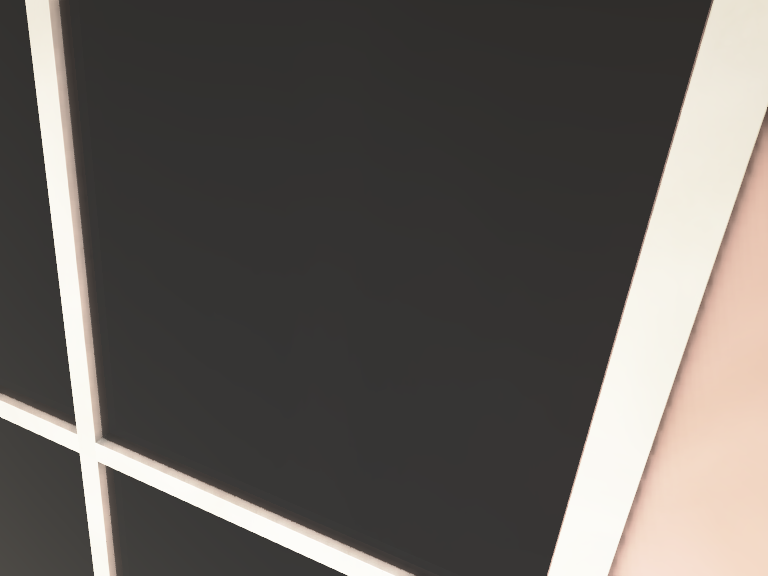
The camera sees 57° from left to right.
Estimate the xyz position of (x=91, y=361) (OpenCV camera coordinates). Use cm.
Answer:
(-57.0, 14.3, 137.8)

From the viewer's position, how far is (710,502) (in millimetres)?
948

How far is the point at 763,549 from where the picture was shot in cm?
94.1

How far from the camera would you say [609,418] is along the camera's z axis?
0.942 meters

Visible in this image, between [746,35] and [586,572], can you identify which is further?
[586,572]

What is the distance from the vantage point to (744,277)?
82.3cm

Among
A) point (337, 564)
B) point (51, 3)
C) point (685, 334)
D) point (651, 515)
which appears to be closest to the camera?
point (685, 334)

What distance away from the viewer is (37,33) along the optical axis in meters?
1.107

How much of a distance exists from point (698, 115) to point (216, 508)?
1.087 m

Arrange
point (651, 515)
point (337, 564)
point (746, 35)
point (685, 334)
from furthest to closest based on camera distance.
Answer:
point (337, 564), point (651, 515), point (685, 334), point (746, 35)

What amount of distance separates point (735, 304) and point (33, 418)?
137.6cm

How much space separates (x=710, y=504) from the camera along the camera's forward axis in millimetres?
949

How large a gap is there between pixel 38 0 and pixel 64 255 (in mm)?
431

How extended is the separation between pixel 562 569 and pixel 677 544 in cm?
17.4

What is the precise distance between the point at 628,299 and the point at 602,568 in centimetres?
43.2

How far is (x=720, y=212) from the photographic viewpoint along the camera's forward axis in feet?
2.586

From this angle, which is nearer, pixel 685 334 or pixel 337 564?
pixel 685 334

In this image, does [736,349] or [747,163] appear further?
[736,349]

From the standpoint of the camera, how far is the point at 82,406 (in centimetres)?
142.7

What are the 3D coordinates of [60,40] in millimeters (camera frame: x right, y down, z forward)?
(-509, -389, 1113)

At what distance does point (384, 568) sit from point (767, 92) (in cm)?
94.9

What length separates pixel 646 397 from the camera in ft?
2.980

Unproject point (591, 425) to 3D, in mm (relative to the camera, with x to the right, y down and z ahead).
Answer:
(281, 186, 958)
